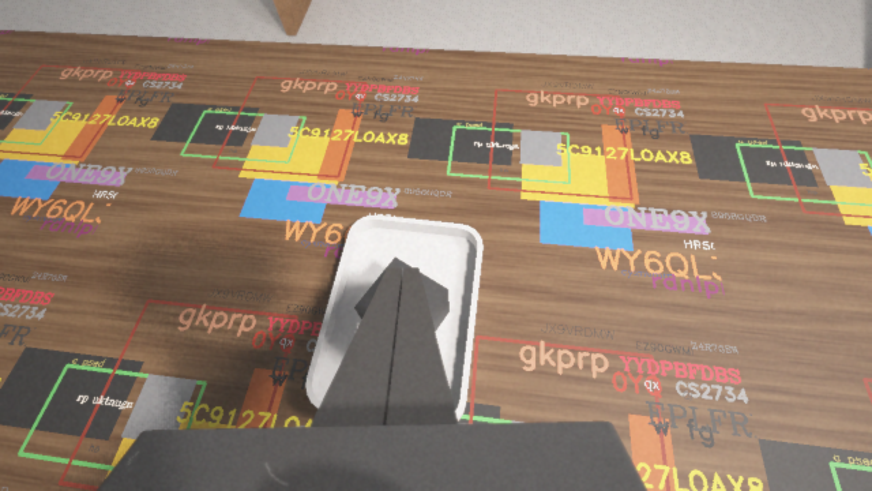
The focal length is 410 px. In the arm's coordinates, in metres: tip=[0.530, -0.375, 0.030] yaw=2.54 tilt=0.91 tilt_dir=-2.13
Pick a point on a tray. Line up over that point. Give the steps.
Tray: pixel (418, 248)
Where the gripper would land if lowered vertically: (410, 305)
Error right in the image: about 0.002 m
Error up in the image: about 0.050 m
Image right, in the arm's axes = (cos(yaw), sin(yaw)) = (cos(2.54), sin(2.54)) = (-0.824, 0.566)
Image up, in the arm's axes = (-sin(yaw), cos(yaw)) = (-0.566, -0.824)
Move = error right * image right + error up * image up = 0.002 * (-0.824, 0.566) + 0.050 * (-0.566, -0.824) = (-0.030, -0.040) m
New position = tip + move = (0.530, -0.375) + (-0.030, -0.040) = (0.500, -0.415) m
Length of the move = sqrt((-0.030)^2 + (-0.040)^2) = 0.050 m
Lined up to begin with (within 0.02 m)? 0.050 >= 0.02, so no
